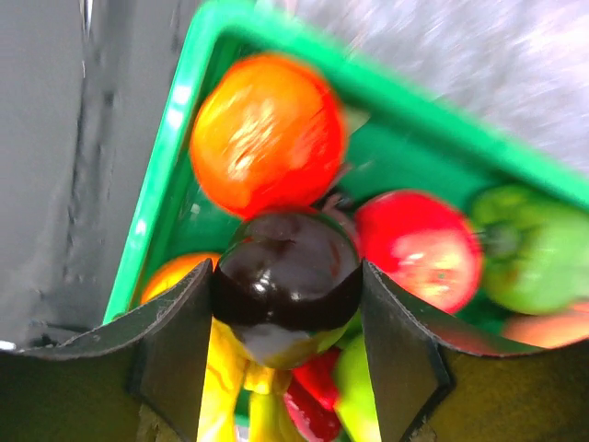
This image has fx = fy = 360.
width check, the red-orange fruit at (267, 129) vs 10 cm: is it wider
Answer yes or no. No.
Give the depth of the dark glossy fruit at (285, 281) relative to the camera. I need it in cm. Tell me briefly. 12.4 cm.
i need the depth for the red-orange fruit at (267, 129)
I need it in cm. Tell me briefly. Around 15.3 cm.
